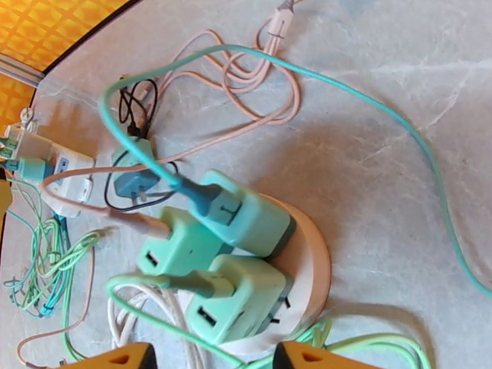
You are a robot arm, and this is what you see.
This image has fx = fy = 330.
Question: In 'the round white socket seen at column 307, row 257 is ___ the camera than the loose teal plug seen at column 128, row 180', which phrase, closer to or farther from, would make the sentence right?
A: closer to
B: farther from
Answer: A

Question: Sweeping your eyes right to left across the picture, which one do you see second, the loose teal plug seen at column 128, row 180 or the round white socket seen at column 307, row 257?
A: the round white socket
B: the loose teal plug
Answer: B

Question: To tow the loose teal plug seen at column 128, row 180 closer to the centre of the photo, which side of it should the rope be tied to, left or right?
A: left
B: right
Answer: B

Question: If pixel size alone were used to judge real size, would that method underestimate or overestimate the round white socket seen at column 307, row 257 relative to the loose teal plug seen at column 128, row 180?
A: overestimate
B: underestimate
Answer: A

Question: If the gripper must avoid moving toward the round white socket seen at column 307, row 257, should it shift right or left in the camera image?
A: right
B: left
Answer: B

